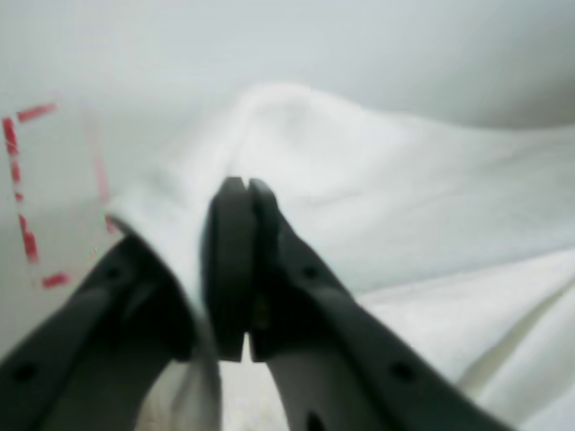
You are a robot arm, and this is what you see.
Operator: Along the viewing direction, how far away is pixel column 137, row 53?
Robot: 36.9 centimeters
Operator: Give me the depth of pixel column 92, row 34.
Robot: 37.8 centimeters
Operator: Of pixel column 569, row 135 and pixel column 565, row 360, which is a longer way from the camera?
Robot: pixel column 569, row 135
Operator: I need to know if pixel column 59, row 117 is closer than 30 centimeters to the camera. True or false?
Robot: false
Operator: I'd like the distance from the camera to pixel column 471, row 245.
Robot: 27.0 centimeters
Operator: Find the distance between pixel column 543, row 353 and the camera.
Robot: 27.5 centimeters
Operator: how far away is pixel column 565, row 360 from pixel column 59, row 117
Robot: 41.6 centimeters
